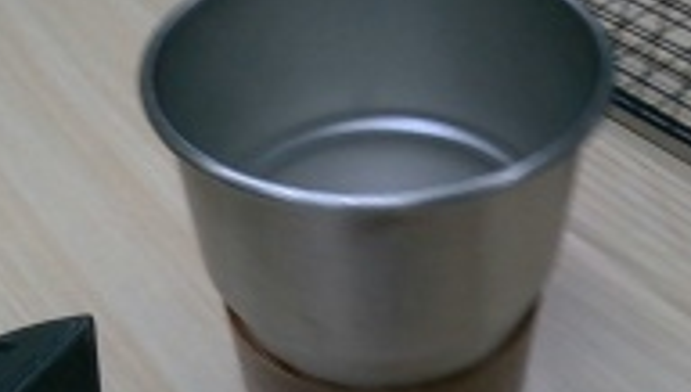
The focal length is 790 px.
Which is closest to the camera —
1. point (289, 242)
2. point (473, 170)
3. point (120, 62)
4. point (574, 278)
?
point (289, 242)

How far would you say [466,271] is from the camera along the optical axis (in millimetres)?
122

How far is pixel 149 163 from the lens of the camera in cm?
24.9

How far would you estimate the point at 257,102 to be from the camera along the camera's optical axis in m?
0.174

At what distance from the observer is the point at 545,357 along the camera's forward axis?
187mm

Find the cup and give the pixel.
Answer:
(379, 196)

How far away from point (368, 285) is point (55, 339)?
0.052 m

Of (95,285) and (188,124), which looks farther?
(95,285)

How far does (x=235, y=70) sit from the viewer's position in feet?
0.545

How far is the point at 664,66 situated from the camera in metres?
0.271

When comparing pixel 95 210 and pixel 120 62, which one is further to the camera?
pixel 120 62

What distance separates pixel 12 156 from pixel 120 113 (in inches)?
1.44

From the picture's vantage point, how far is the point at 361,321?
0.128 metres

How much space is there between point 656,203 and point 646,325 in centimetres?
4.8

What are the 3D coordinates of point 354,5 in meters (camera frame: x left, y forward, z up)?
(-0.002, 0.172, 0.040)

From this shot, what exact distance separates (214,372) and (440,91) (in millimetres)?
85

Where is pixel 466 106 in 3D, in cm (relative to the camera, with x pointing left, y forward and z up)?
(-2.8, 18.0, 2.0)

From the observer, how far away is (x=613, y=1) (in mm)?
309
